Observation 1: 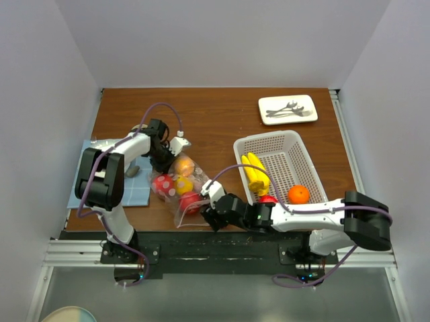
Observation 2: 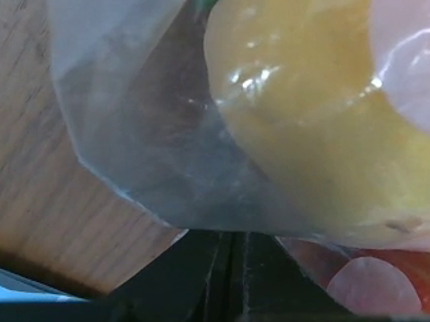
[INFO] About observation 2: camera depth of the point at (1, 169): 14.5 centimeters
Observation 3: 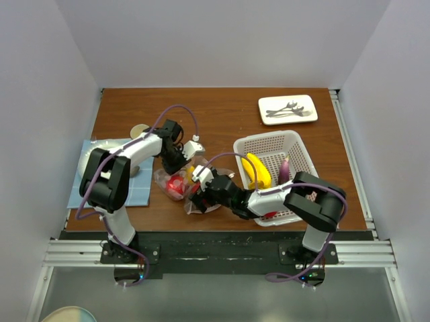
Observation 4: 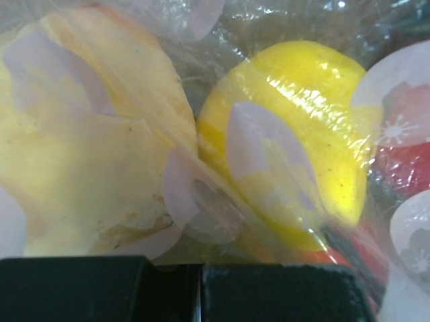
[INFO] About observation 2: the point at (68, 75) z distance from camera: 12.8 centimeters
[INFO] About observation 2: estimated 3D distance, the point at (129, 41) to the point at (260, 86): 4.5 centimeters
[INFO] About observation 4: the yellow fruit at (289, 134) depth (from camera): 9.4 centimeters
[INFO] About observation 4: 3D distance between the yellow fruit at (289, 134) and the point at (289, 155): 0.8 centimeters
